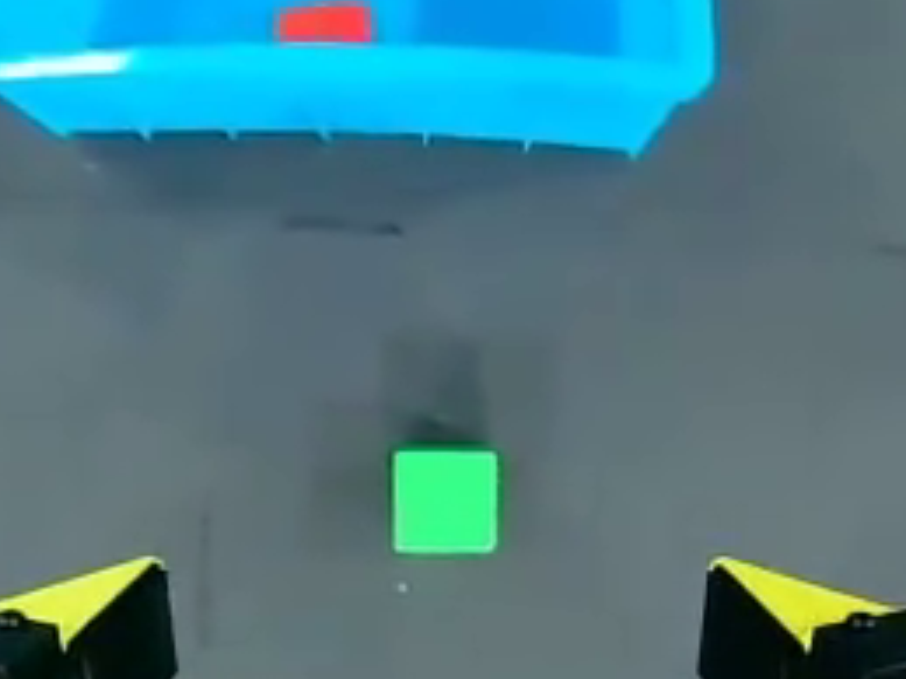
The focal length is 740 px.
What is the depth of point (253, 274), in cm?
23.9
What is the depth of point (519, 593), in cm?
22.7
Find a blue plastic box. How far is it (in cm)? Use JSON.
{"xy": [341, 117], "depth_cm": 22.7}
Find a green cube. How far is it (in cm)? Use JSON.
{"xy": [446, 498], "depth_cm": 20.3}
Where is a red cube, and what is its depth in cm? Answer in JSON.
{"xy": [327, 22], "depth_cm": 21.6}
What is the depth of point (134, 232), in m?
0.24
